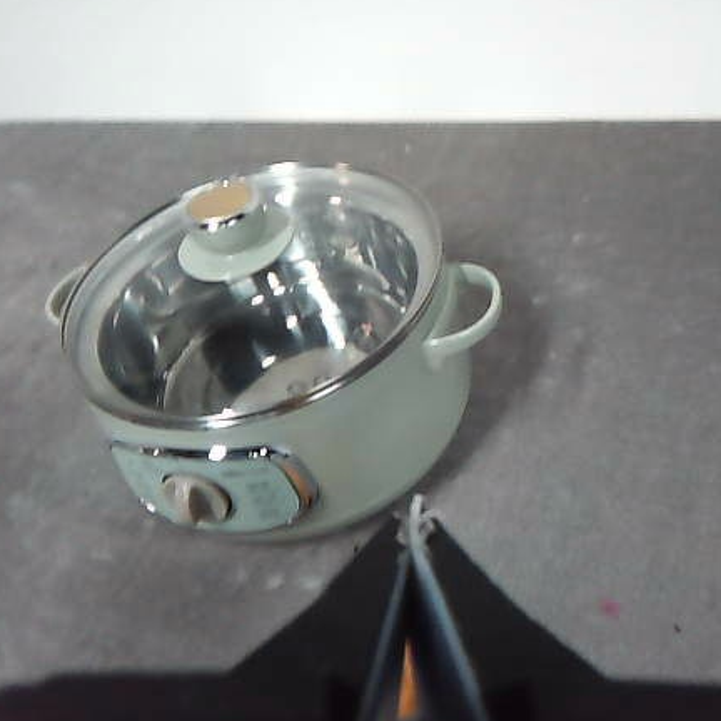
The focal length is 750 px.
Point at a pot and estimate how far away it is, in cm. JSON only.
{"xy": [266, 346], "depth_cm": 56.9}
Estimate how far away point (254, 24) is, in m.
0.805
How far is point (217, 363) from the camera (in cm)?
55.6
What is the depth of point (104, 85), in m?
0.921
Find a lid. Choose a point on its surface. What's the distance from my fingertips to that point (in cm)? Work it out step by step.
Where the fingertips would meet: pixel (424, 567), depth ≈ 12.3 cm
Lid: pixel (266, 287), depth ≈ 53.8 cm
Ahead = object depth - fingertip depth = 53.8 - 12.3 = 41.5 cm
Right of the fingertips ≈ -11.0 cm
Down from the fingertips ≈ -10.0 cm
Straight-line distance = sqrt(ahead^2 + right^2 + down^2) = sqrt(41.5^2 + (-11.0)^2 + (-10.0)^2) = 44.1 cm
